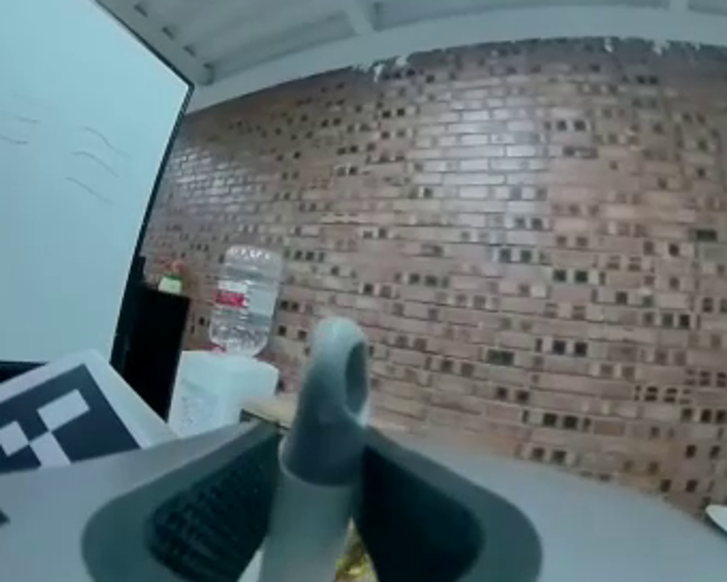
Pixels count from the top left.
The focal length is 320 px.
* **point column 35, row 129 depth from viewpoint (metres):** 0.4
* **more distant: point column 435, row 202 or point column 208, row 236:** point column 208, row 236
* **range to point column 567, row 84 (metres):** 1.1
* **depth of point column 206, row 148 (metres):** 1.9
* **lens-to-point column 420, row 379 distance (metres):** 1.2
